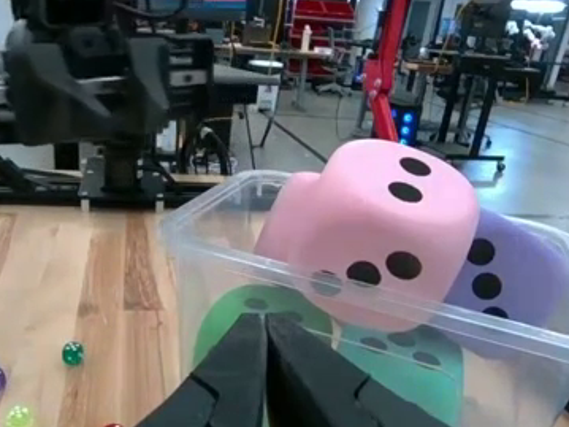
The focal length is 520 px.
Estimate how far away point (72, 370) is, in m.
0.418
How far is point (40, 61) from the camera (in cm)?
28.6
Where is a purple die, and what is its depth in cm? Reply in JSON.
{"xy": [511, 281], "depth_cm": 31.3}
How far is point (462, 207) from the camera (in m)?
0.257
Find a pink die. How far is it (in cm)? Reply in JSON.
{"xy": [374, 226], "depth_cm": 24.9}
